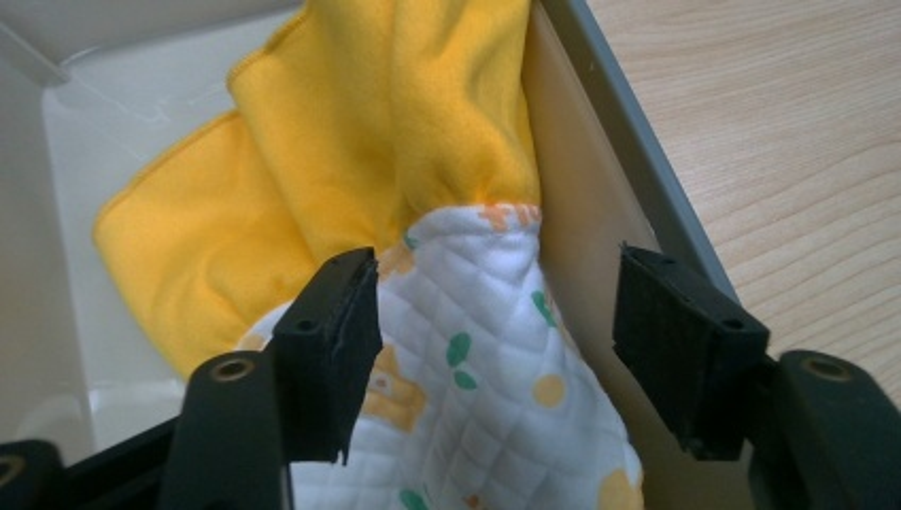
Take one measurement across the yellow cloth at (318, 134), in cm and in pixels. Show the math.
True size ≈ 7.0 cm
Endpoints: (272, 40), (373, 246)
Apparent size = √((373 - 272)² + (246 - 40)²) = 229 px
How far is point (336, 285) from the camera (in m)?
0.083
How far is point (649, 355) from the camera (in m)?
0.085
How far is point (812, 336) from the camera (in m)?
0.192
